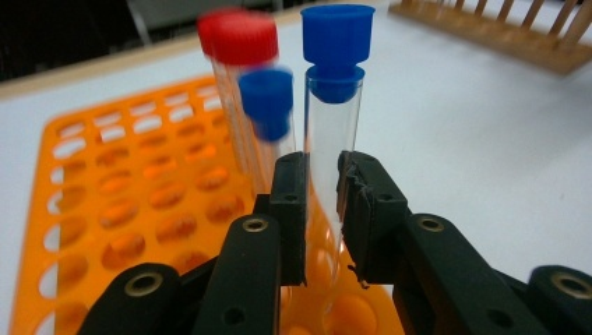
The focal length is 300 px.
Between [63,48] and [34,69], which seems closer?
[63,48]

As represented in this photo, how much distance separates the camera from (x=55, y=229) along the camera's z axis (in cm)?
13.9

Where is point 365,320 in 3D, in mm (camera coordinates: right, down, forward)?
(24, 53, 105)

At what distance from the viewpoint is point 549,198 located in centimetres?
19.6

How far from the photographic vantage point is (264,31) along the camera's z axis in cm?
8.8

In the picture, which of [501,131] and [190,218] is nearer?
[190,218]

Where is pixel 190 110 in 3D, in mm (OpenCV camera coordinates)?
(-73, -40, 211)

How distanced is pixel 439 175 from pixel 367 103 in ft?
0.326

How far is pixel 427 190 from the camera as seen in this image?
205mm

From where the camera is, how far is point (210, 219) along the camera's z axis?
0.136 metres

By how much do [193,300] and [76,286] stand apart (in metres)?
0.081

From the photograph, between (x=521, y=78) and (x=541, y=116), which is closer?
(x=541, y=116)

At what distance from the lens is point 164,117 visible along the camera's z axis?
195 millimetres

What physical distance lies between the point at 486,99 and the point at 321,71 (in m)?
0.280

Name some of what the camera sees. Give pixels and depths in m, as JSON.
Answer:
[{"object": "red-capped tube", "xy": [240, 42], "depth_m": 0.087}, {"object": "blue-capped tube", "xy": [333, 126], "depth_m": 0.071}]

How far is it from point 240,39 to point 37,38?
193.0cm

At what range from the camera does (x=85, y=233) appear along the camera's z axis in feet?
0.437

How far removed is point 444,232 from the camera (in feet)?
0.222
